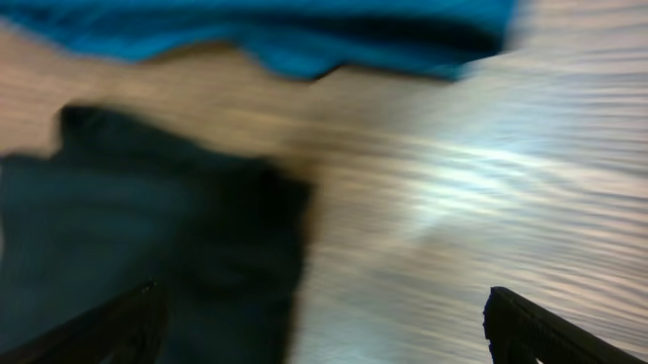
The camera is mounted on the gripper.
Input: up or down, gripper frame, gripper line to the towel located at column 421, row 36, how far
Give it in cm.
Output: Offset is 6.7 centimetres up.
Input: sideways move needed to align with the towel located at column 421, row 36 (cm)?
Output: Close to 3.9 centimetres right.
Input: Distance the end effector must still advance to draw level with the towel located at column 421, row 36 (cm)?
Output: Roughly 7.4 centimetres ahead of the tips.
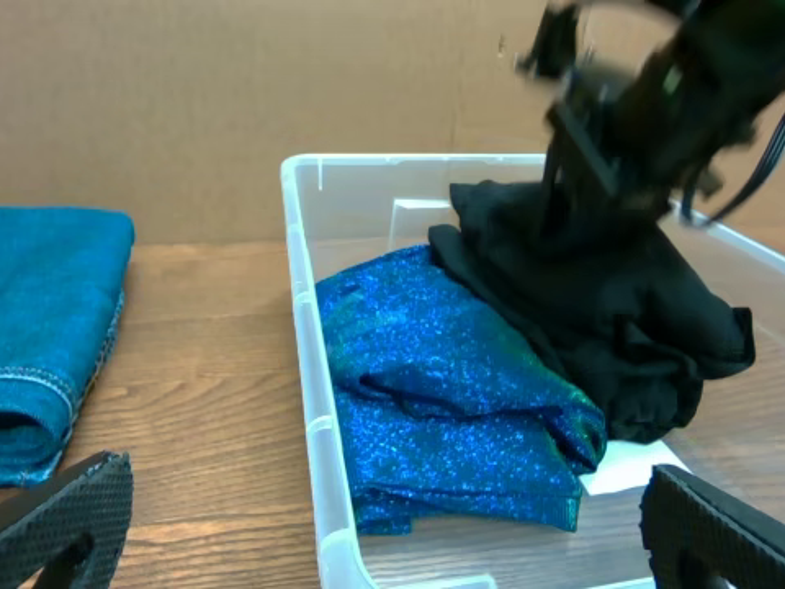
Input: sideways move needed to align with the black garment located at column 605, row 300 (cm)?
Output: Close to 12.9 centimetres right.
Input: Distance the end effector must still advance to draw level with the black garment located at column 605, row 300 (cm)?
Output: Roughly 20.7 centimetres ahead of the tips.
